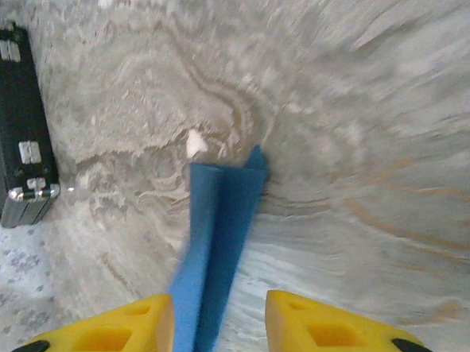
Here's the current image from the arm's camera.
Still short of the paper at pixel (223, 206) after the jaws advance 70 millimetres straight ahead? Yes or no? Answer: yes
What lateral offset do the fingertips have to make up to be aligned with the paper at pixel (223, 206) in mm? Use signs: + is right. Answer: 3
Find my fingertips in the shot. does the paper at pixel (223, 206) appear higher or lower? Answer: higher
